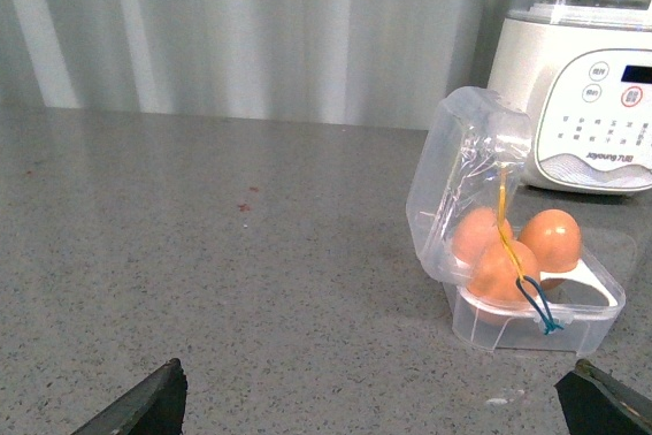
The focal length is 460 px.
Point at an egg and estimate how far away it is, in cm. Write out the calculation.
Pixel: (476, 231)
Endpoints: (453, 252), (496, 217)
Span in the image = √((496 − 453)² + (252 − 217)²) = 55 px
Actual span ≈ 3.1 cm
Depth = focal length × actual span ÷ span in the image = 460 × 3.1 ÷ 55 = 25.9 cm
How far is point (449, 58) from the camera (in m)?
0.665
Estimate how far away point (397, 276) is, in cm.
34.7
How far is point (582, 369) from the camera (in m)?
0.095
